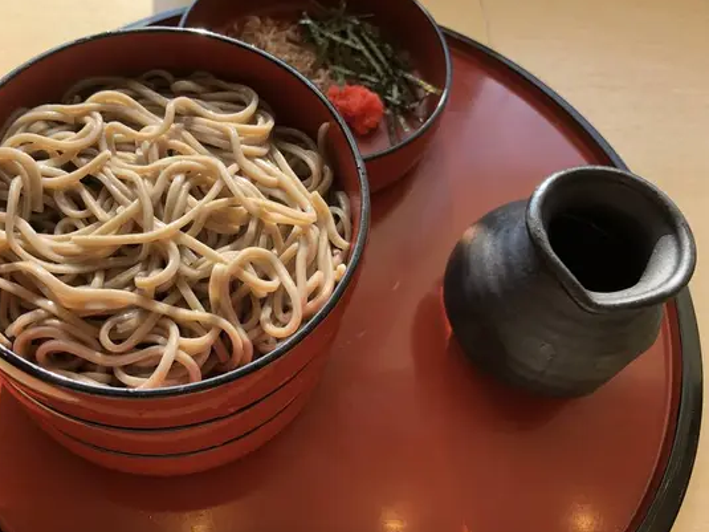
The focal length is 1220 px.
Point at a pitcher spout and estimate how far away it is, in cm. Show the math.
Position in the image: (611, 238)
Edges: (532, 195), (688, 280)
Size in the image = √((688 - 532)² + (280 - 195)²) = 178 px
Physical size ≈ 5.8 cm
Depth = focal length × physical size / size in the image = 1220 × 5.8 / 178 = 39.8 cm
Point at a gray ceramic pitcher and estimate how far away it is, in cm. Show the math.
Position in the image: (569, 279)
Edges: (463, 348), (677, 210)
Size in the image = √((677 - 463)² + (348 - 210)²) = 255 px
Physical size ≈ 8.3 cm
Depth = focal length × physical size / size in the image = 1220 × 8.3 / 255 = 39.7 cm
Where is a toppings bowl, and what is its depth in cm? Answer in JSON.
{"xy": [342, 48], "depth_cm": 51.6}
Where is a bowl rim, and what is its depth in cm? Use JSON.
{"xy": [105, 389], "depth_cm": 33.8}
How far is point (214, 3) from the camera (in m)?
0.50
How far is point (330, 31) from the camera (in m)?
0.52
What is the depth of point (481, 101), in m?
0.51
